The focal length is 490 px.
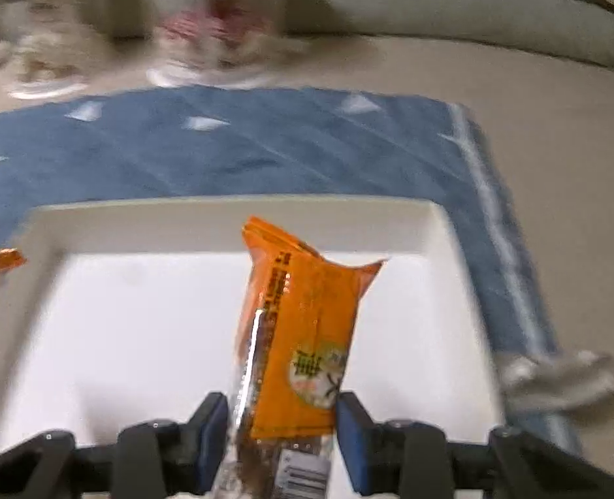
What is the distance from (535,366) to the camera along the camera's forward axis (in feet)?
0.985

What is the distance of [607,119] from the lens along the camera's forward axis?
63.5cm

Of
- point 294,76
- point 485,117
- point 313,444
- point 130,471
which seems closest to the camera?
point 130,471

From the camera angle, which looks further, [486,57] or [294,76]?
[486,57]

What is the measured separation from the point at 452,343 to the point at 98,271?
281 millimetres

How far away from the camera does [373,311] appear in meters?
0.351

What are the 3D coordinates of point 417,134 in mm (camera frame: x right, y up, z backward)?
(122, 128, -517)

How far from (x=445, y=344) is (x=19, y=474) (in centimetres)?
30.2

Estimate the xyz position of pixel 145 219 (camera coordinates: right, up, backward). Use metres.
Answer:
(-0.127, 0.025, -0.369)

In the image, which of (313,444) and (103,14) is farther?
(103,14)

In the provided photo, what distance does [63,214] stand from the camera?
0.359m

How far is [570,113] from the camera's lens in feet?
2.065

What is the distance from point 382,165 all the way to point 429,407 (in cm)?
26.1

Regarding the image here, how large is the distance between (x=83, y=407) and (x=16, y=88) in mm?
618

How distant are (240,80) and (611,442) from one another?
1.983 feet

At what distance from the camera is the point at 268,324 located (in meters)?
0.139

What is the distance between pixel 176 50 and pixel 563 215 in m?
0.544

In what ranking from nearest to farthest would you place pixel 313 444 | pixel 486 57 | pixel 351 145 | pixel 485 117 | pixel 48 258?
pixel 313 444 → pixel 48 258 → pixel 351 145 → pixel 485 117 → pixel 486 57

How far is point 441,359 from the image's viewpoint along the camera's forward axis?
321mm

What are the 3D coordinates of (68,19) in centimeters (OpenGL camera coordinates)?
(-35.0, 35.4, -60.4)

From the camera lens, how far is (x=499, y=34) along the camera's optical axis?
31.13 inches

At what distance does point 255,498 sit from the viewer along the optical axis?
12.1 centimetres

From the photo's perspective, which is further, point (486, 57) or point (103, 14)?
point (486, 57)
